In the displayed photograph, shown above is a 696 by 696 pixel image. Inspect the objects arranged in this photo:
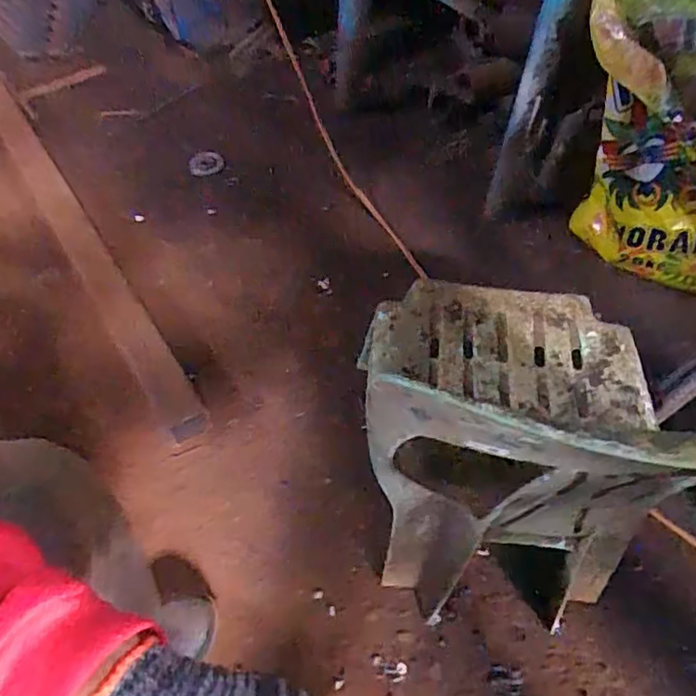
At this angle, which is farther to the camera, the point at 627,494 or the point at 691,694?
the point at 691,694

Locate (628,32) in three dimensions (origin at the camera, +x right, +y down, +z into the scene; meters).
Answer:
(0.427, -0.481, 0.856)

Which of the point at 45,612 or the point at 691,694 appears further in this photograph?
the point at 691,694

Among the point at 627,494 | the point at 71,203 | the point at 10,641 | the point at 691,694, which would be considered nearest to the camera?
the point at 10,641

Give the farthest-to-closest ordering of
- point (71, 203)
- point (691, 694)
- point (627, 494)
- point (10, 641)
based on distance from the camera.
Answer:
point (71, 203), point (691, 694), point (627, 494), point (10, 641)

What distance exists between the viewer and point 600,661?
773 mm

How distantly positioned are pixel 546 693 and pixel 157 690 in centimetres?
66.3

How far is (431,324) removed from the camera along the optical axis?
87.3 centimetres

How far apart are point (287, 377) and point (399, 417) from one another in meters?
0.566

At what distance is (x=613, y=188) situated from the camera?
1017 millimetres

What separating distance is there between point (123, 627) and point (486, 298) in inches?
28.00

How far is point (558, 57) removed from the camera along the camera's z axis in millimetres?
979

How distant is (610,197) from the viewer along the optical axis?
103.7cm

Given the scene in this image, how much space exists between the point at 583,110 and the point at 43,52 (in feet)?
4.507

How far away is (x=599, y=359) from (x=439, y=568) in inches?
14.29

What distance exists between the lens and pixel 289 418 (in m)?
0.985

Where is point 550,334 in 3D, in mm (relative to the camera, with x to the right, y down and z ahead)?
(298, -20, 863)

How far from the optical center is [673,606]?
0.812 metres

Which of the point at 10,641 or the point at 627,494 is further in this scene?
the point at 627,494

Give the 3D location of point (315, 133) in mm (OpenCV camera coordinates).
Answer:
(-73, -480, 1316)

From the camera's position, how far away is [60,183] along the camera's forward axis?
121.0 centimetres

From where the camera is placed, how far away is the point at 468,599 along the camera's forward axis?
822 mm

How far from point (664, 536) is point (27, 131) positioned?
1.467 m
